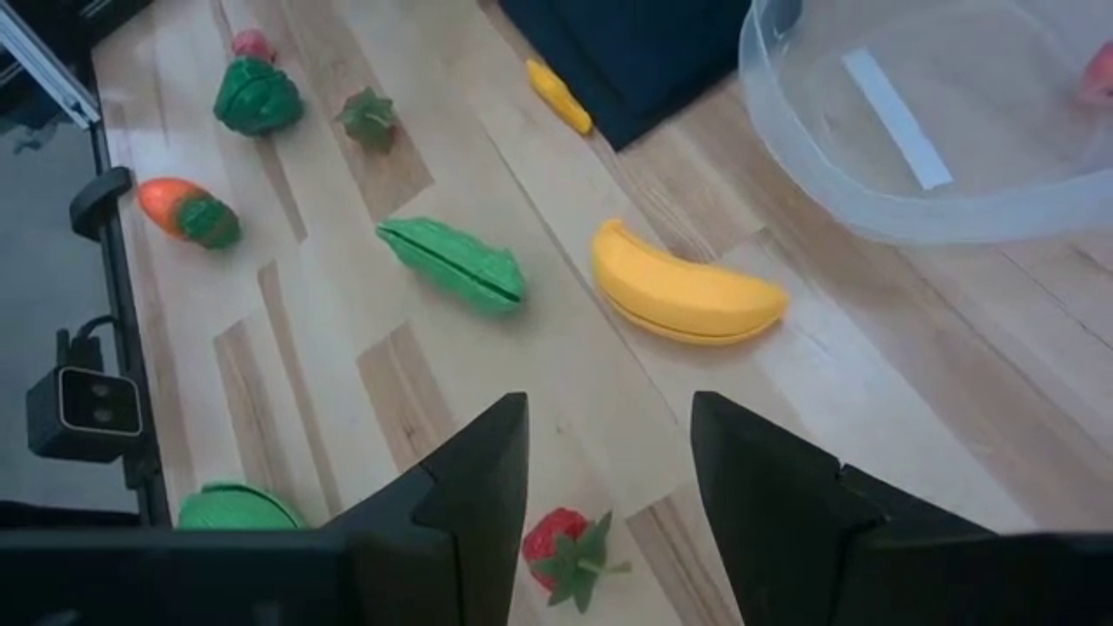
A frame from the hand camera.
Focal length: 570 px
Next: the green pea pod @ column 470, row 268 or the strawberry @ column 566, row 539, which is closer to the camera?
the strawberry
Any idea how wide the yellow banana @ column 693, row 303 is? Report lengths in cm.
approx. 3.4 centimetres
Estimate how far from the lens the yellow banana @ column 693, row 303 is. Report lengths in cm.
approx. 24.3 centimetres
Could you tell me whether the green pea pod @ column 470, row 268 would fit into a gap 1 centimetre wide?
no
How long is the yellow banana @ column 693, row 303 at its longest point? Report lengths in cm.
approx. 8.3 centimetres
